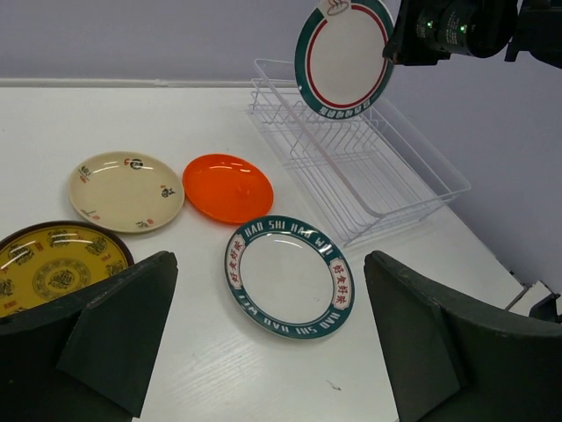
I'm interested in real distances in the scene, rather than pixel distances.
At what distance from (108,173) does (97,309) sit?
0.472m

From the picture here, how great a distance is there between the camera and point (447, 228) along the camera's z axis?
2.474ft

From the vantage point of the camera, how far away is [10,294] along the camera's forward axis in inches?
14.01

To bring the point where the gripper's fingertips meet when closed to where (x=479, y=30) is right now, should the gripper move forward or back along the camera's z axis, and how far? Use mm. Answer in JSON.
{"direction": "forward", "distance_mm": 183}

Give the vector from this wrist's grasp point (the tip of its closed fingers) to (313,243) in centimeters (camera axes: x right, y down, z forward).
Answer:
(5.5, 2.7, 40.7)

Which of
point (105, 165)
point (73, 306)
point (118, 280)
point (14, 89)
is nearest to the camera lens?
point (73, 306)

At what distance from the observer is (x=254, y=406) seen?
0.378 meters

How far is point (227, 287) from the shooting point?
460mm

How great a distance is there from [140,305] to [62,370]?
38 mm

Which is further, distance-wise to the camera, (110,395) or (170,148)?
(170,148)

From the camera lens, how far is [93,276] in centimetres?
40.0

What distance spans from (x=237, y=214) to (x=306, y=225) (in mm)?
113

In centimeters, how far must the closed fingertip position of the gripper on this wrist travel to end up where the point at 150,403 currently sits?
28.9

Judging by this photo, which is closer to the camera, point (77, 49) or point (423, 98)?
point (77, 49)

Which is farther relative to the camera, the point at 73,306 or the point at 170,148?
the point at 170,148

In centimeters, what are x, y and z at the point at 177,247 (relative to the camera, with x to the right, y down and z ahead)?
(-14.5, 4.3, 47.0)

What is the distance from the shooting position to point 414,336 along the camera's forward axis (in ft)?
0.307

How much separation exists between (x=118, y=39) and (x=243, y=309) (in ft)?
1.764

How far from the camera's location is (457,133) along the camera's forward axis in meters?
0.808

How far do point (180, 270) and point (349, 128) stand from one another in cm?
57.3

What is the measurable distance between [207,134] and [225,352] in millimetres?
410

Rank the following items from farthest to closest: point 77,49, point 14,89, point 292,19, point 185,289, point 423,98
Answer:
point 423,98
point 292,19
point 77,49
point 14,89
point 185,289

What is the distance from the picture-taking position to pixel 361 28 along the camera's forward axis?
50.5 cm

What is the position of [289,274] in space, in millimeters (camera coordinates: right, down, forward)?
(9, 87, 509)

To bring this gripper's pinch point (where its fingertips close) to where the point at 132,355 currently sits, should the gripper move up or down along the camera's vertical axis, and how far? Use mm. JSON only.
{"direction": "down", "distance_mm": 27}

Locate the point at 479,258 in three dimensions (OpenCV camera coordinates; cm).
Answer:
(41.8, 8.9, 72.5)

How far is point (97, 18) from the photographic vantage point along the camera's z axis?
572 mm
